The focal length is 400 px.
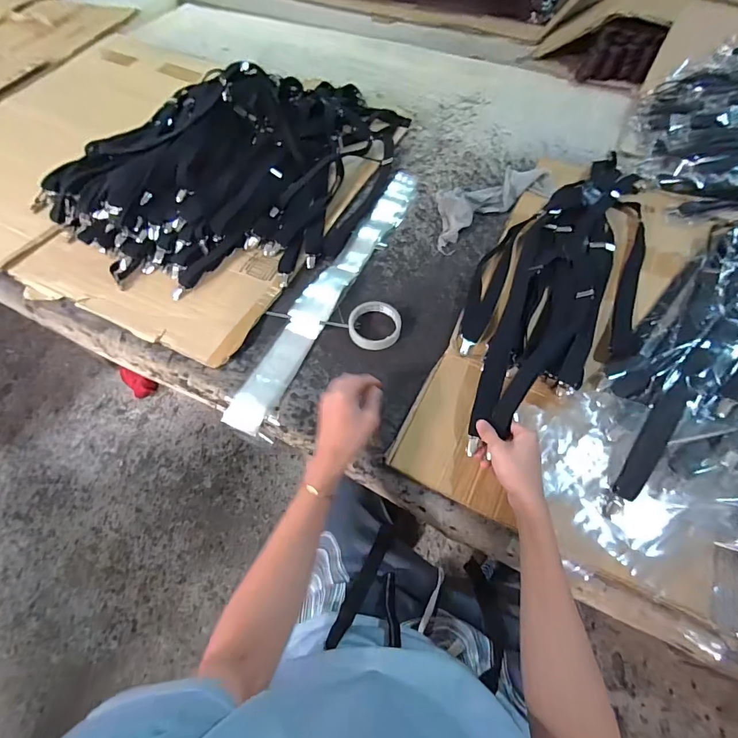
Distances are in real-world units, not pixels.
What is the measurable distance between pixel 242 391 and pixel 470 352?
368 millimetres

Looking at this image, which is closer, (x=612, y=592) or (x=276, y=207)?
(x=612, y=592)

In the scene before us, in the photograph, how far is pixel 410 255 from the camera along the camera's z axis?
0.784 m

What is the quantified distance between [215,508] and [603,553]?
3.943 ft

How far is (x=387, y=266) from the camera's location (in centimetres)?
77.0

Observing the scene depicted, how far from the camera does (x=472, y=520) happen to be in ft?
1.767

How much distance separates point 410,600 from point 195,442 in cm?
112.1

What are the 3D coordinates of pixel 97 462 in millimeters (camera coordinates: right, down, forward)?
(-988, 340, 1447)

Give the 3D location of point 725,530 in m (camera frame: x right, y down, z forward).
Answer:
(0.435, 0.197, 0.486)

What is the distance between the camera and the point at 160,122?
2.972ft

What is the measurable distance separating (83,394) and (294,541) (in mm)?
1550

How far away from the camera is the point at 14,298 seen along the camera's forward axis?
77.4 centimetres

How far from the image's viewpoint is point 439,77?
1.134m

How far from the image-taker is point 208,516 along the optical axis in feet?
4.400

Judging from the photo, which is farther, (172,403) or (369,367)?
(172,403)

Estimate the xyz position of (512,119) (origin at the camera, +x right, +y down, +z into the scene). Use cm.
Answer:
(36.8, -63.9, 101.8)

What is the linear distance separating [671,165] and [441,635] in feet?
3.280

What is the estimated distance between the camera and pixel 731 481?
495mm

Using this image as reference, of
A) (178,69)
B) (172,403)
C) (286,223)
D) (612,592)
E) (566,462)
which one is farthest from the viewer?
(172,403)

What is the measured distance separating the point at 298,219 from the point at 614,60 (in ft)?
3.123

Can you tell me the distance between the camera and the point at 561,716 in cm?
35.3

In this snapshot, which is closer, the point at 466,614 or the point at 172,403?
the point at 466,614

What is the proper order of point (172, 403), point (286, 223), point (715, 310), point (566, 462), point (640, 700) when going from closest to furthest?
point (566, 462), point (715, 310), point (286, 223), point (640, 700), point (172, 403)
